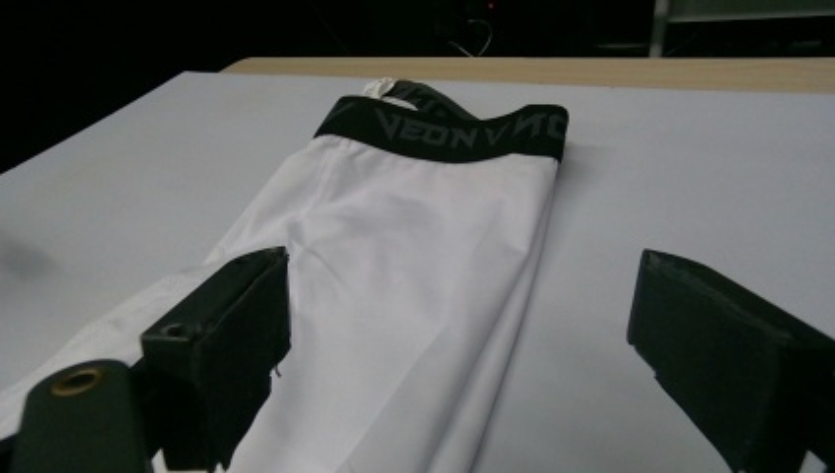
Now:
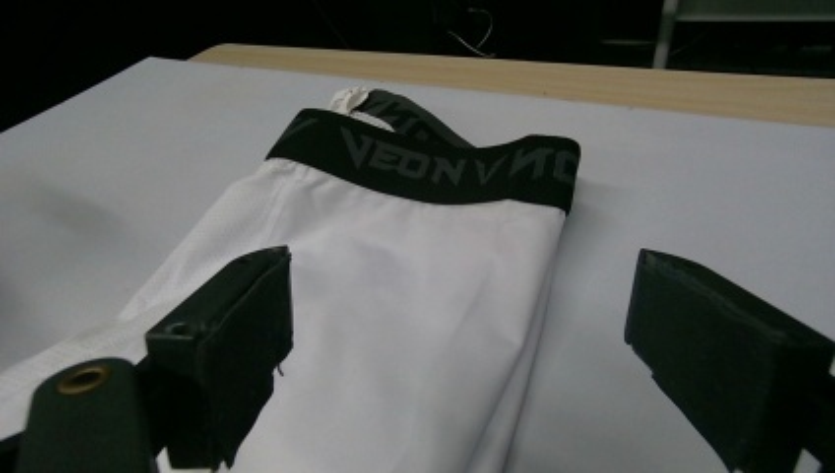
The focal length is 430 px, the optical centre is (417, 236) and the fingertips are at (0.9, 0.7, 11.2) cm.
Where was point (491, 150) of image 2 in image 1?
[497, 120]
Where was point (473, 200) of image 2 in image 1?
[484, 157]
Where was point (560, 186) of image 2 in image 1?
[553, 141]
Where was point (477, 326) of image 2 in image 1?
[491, 244]
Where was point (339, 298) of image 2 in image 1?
[381, 236]
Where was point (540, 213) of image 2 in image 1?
[538, 162]
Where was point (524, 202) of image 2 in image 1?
[525, 154]
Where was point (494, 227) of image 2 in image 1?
[502, 175]
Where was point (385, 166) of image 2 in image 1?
[412, 137]
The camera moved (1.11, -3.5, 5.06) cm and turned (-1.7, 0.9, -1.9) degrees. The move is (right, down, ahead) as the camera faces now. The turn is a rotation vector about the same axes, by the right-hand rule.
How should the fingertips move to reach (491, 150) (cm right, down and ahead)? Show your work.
In image 1: (497, 120)
Lens distortion: small
Without the rotation = (497, 120) rotated by (1.7, -0.9, 1.9) degrees = (495, 109)
Parallax in y = 109 - 150 = -41 px
Pixels from centre = 109 - 236 = -127 px
Depth = (focal length * move down - pixels from centre * move ahead) / parallax = (430 * (-3.5) - (-127) * 5.06) / (-41) = (-1505 - (-642.62)) / (-41) = -862.38 / (-41) = 21.0 cm
Right of the camera = (x - centre x) * depth / focal length = (491 - 417) * 21.0 / 430 = 3.6 cm
Down from the camera = (y - centre y) * depth / focal length = (150 - 236) * 21.0 / 430 = -4.2 cm
From the fingertips = (right, down, depth) - fingertips = (3.6, -4.2, 21.0) - (0.9, 0.7, 11.2) = (2.7, -4.9, 9.8) cm
Between the fingers? no
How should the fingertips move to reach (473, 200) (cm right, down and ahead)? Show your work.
In image 1: (484, 157)
Lens distortion: small
Without the rotation = (484, 157) rotated by (1.7, -0.9, 1.9) degrees = (480, 146)
Parallax in y = 146 - 200 = -54 px
Pixels from centre = 146 - 236 = -90 px
Depth = (focal length * move down - pixels from centre * move ahead) / parallax = (430 * (-3.5) - (-90) * 5.06) / (-54) = (-1505 - (-455.4)) / (-54) = -1049.6 / (-54) = 19.4 cm
Right of the camera = (x - centre x) * depth / focal length = (473 - 417) * 19.4 / 430 = 2.5 cm
Down from the camera = (y - centre y) * depth / focal length = (200 - 236) * 19.4 / 430 = -1.6 cm
From the fingertips = (right, down, depth) - fingertips = (2.5, -1.6, 19.4) - (0.9, 0.7, 11.2) = (1.6, -2.3, 8.2) cm
Between the fingers? no
